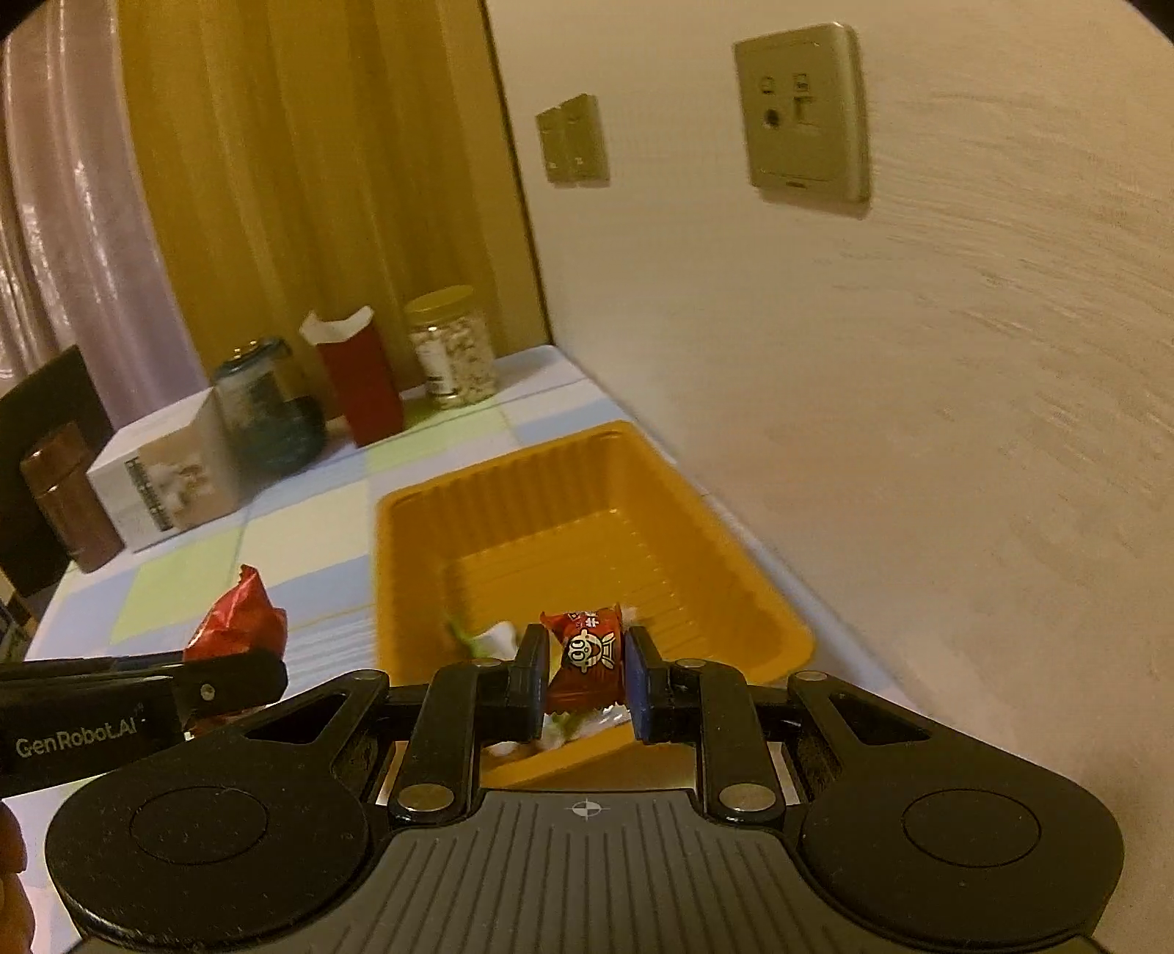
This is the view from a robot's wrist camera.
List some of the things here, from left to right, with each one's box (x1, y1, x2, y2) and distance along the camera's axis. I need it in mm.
white box: [88, 389, 244, 550]; 541 mm
yellow curtain: [120, 0, 544, 406]; 540 mm
glass jar: [213, 338, 326, 478]; 603 mm
yellow plastic bin: [376, 422, 813, 787]; 458 mm
glass jar: [405, 285, 497, 408]; 635 mm
light switch: [536, 107, 576, 183]; 477 mm
wall socket: [536, 94, 610, 184]; 448 mm
light switch: [561, 94, 610, 183]; 407 mm
light switch: [734, 23, 870, 202]; 185 mm

